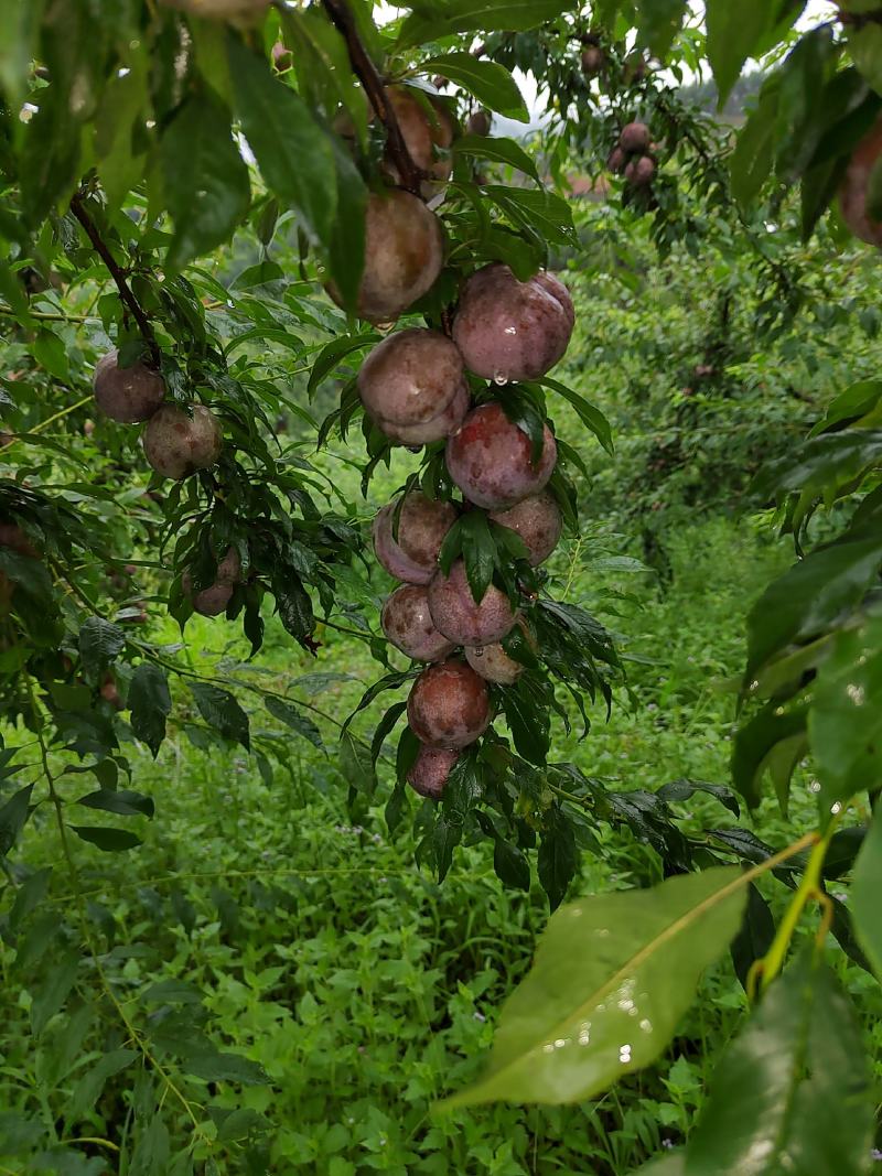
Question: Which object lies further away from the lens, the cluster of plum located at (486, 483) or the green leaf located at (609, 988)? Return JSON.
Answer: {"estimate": "cluster of plum"}

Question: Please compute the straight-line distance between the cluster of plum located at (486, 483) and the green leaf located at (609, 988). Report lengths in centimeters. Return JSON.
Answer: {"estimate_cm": 23.0}

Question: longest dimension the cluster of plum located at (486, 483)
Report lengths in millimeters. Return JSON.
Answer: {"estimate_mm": 219}

